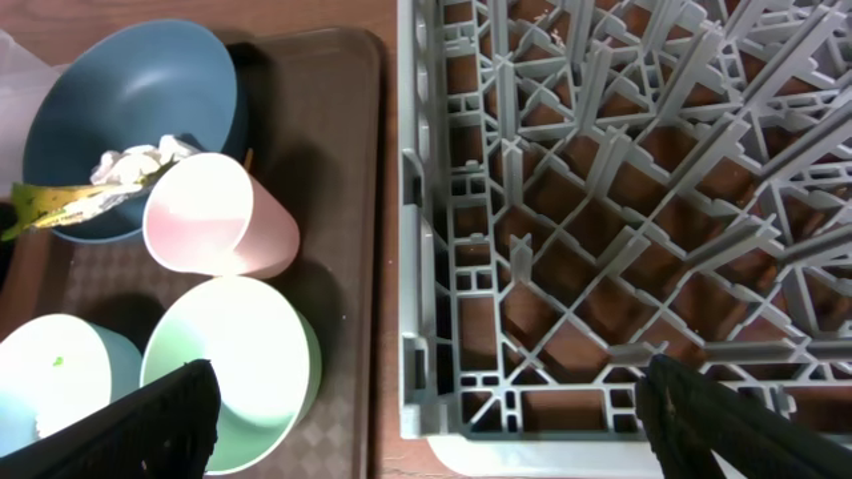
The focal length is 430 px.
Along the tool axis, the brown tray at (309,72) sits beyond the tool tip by 33.5 cm.
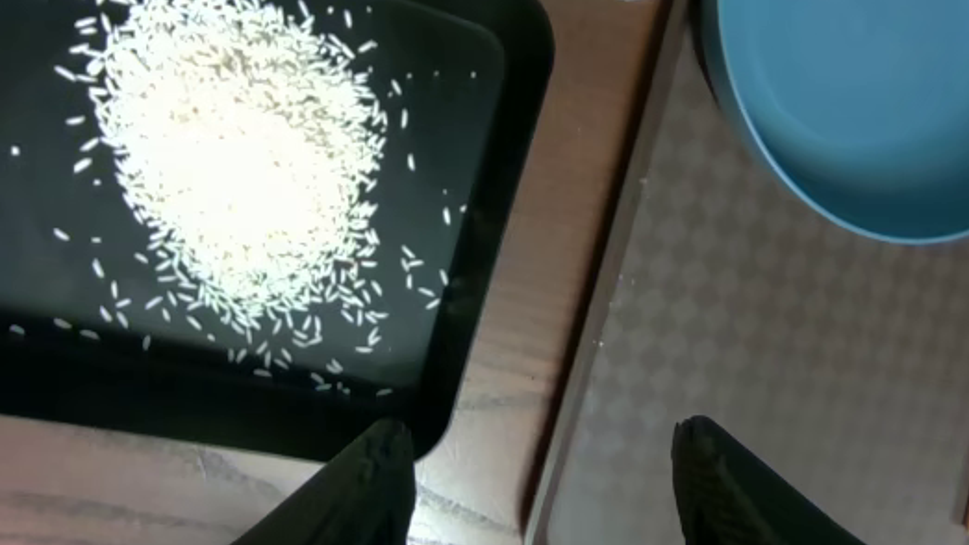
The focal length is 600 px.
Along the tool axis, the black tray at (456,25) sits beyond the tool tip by 18.6 cm.
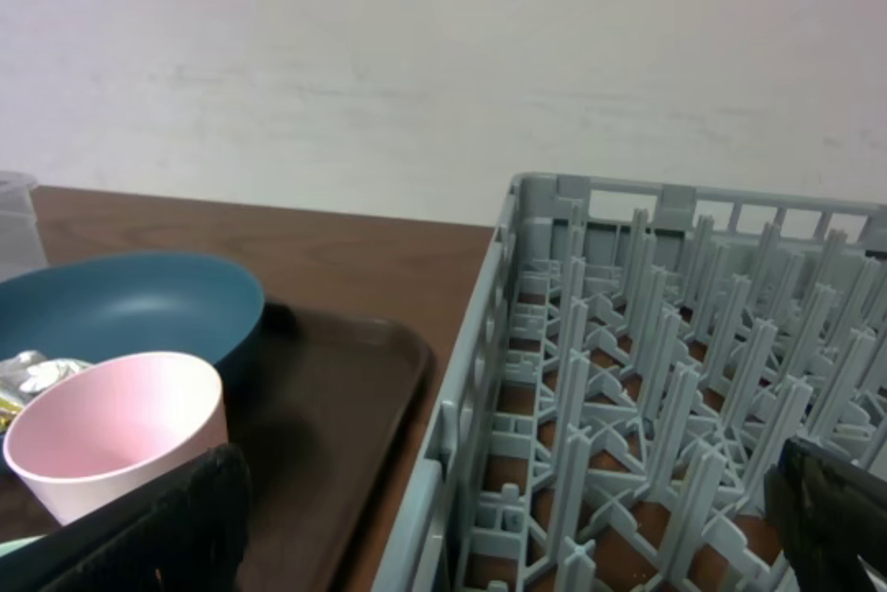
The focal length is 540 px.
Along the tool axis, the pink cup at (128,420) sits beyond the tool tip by 12.5 cm.
